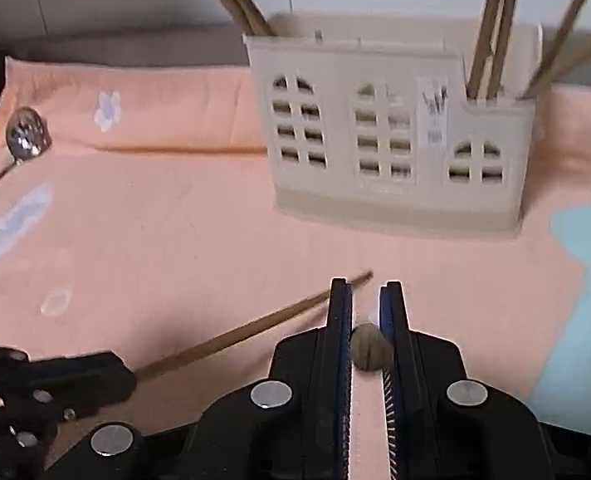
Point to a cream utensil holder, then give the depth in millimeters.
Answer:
[390,135], 318 millimeters

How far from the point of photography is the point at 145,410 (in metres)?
0.28

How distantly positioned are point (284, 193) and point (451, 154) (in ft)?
0.45

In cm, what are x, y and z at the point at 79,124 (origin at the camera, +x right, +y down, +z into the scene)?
(-24.6, -12.1, 52.9)

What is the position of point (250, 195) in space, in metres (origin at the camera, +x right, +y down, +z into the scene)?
(-0.038, -0.036, 0.423)

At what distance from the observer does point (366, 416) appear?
0.26 m

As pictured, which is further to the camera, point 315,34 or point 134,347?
point 315,34

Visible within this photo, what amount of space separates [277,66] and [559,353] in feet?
0.82

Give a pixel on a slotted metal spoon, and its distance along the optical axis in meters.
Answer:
(27, 134), 0.531 meters

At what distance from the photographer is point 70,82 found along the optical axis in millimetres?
517

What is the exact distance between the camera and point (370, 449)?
0.795 feet

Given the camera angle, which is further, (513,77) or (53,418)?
(513,77)

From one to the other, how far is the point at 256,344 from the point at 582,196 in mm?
274

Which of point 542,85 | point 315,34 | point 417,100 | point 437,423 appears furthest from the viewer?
point 315,34

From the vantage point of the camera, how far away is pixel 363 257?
35.2 centimetres

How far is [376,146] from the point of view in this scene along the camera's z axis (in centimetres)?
32.8

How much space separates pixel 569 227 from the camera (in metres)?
0.34

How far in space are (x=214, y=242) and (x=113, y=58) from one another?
0.824 ft

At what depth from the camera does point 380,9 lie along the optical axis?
395 mm
